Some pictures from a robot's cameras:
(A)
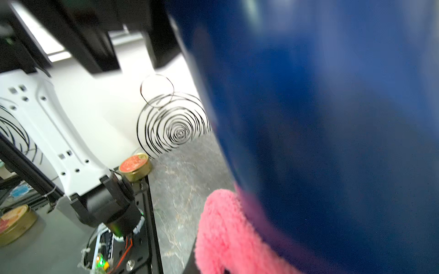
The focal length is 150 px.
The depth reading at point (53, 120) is 0.24 metres.
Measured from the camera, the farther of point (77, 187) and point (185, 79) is point (185, 79).
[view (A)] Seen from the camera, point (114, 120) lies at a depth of 0.55 metres.
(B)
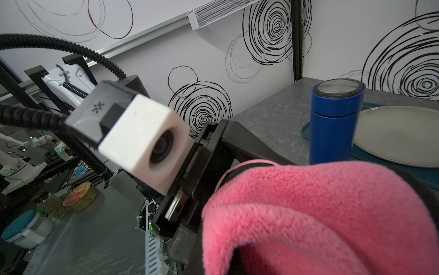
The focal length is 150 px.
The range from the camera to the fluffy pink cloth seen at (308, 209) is 0.06 metres.
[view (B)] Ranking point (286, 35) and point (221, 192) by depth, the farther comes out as point (286, 35).
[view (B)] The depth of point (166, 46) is 0.56 metres.
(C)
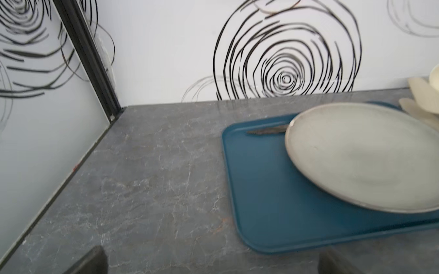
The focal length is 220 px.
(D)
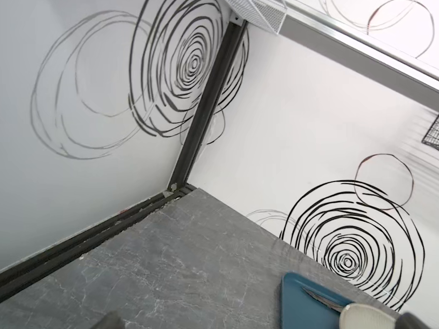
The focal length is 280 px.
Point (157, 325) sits 0.33 metres from the camera.
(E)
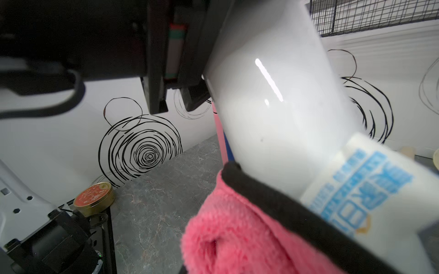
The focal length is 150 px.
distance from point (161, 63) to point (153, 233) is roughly 0.41 metres
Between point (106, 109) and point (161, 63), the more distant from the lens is point (106, 109).
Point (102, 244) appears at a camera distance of 0.36 metres.
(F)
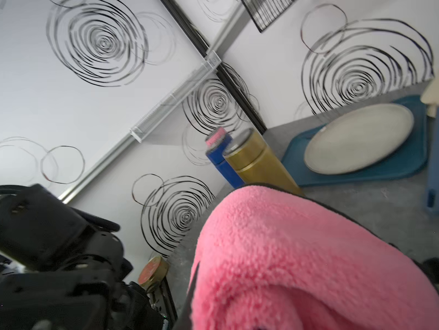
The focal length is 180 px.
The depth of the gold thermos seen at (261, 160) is 0.27 metres.
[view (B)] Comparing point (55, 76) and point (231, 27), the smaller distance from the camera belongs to point (55, 76).
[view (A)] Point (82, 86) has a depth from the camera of 0.48 metres.
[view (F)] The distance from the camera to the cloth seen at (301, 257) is 0.06 metres.
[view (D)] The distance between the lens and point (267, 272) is 0.49 metres.
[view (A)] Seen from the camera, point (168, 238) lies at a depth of 0.33 metres.
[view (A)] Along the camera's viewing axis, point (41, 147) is 0.24 metres out.
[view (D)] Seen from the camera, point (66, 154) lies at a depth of 0.38 metres.
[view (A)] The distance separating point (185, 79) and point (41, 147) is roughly 0.48 metres.
